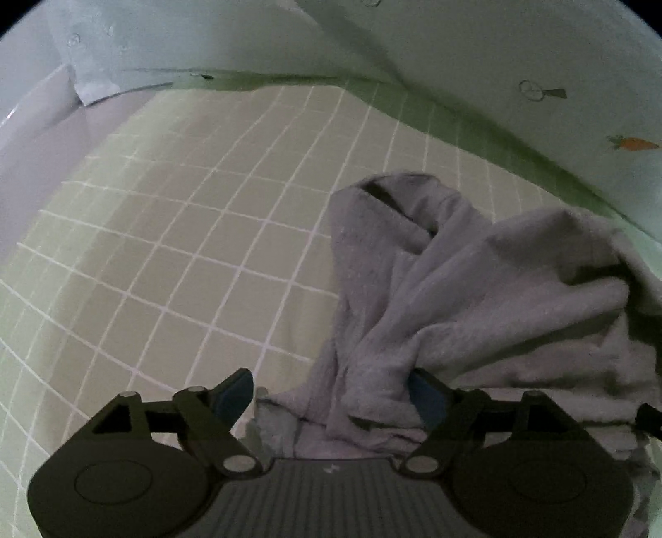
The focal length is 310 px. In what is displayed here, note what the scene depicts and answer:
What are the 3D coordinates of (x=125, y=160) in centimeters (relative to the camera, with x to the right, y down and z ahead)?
(-23.5, -15.3, 27.4)

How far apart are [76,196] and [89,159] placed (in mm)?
73

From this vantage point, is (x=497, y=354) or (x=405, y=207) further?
(x=405, y=207)

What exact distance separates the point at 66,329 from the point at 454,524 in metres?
0.271

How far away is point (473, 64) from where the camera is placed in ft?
0.763

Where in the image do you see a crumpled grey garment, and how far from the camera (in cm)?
(476, 290), 17.5 cm

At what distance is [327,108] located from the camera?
337mm

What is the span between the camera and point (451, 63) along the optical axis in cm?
24.5

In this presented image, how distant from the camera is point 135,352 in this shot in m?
0.178

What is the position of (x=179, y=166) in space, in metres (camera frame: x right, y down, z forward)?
(-0.153, -0.129, 0.270)

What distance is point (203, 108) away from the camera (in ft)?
1.084

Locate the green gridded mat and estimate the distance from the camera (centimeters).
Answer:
(186,248), 22.2 centimeters

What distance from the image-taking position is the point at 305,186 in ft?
0.868

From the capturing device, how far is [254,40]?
0.889 ft

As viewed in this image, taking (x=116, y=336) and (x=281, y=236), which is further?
(x=281, y=236)

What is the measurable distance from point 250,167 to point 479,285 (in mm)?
227

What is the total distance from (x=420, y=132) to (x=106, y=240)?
1.206 ft

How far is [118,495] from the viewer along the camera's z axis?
3.9 centimetres

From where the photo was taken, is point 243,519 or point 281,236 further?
point 281,236
